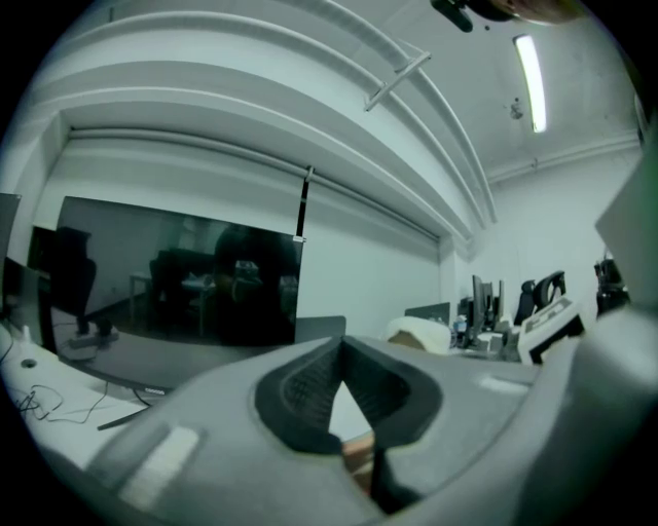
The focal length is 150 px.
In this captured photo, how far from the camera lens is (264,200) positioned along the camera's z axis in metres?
0.614

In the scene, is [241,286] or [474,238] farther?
[474,238]

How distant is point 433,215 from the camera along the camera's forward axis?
1096 mm

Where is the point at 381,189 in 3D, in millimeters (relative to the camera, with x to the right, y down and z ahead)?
(301, -425, 838)

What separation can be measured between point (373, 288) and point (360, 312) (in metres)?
0.173

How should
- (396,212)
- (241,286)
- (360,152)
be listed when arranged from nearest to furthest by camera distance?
(241,286), (360,152), (396,212)

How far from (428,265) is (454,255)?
13.11 inches

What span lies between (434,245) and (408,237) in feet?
1.681

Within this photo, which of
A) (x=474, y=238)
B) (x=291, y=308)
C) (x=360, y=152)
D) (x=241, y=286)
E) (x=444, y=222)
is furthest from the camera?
(x=474, y=238)

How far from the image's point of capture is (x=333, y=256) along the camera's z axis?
0.782 m

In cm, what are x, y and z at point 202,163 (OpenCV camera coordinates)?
(-53.4, -40.7, 46.8)

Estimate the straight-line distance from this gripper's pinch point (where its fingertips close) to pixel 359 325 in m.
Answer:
0.790

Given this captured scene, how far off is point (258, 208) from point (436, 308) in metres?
1.055

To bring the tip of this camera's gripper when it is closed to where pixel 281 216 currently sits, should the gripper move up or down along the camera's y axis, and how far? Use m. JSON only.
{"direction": "up", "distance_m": 0.254}

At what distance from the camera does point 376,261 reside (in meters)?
0.940

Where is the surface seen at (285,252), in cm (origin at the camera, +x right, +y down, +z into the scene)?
(-8.2, -1.7, 27.4)

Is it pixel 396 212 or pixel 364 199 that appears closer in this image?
pixel 364 199

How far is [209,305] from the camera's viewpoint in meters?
0.203

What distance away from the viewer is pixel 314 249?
2.394ft

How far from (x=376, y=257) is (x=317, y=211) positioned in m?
0.462

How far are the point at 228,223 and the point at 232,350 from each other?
213 millimetres

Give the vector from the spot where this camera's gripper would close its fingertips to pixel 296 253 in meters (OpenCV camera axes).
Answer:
(-0.072, -0.069, 0.175)

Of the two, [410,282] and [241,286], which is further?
[410,282]

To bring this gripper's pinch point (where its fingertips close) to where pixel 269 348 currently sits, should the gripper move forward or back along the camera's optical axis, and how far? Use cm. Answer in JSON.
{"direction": "forward", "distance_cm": 13.5}

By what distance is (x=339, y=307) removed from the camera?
771 millimetres

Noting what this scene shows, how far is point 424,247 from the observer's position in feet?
4.238

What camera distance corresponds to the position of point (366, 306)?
0.862 metres
